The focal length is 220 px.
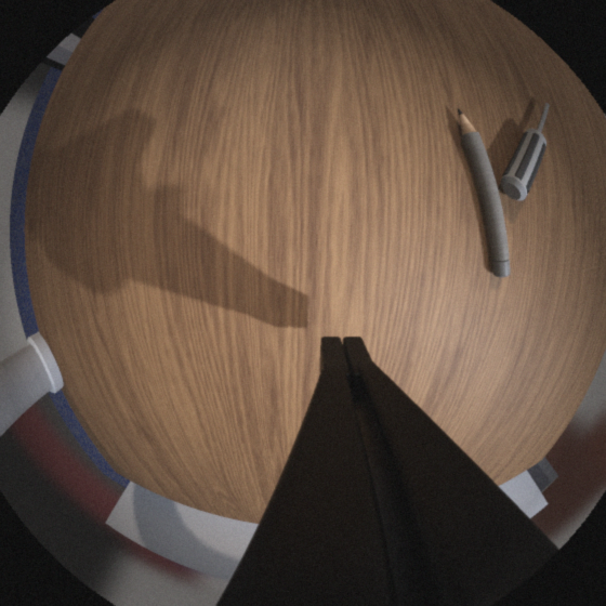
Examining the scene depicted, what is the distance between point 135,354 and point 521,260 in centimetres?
28.9

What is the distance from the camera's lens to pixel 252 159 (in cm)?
9.4

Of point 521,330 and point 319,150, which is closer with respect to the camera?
point 319,150

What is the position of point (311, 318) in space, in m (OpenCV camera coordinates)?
(0.004, 0.008, 0.117)

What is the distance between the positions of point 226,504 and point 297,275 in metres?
0.321

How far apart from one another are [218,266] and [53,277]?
0.207 meters

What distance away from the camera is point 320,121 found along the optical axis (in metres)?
0.087

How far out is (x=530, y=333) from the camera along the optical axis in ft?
0.370

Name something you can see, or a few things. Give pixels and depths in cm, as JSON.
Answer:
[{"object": "marker", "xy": [487, 197], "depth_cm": 8.3}]

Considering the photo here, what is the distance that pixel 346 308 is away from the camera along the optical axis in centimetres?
11.4

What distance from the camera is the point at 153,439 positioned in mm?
165

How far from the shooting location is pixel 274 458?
0.506 ft

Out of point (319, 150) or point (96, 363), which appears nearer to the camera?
point (319, 150)

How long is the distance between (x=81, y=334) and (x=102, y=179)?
0.465 ft

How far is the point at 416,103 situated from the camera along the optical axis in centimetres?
7.8

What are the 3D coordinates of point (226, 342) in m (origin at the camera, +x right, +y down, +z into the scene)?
(-0.045, 0.023, 0.123)

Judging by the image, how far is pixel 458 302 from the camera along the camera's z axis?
110mm

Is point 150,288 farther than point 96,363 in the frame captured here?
No
